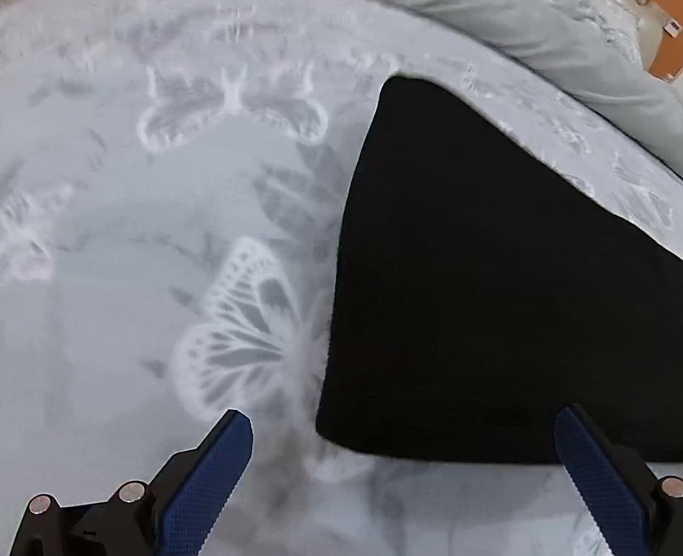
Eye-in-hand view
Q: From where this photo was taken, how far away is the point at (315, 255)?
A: 8 in
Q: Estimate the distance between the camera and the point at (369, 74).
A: 13 in
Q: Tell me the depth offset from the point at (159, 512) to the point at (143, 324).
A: 3 in
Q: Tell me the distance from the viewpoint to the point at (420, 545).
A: 5 in
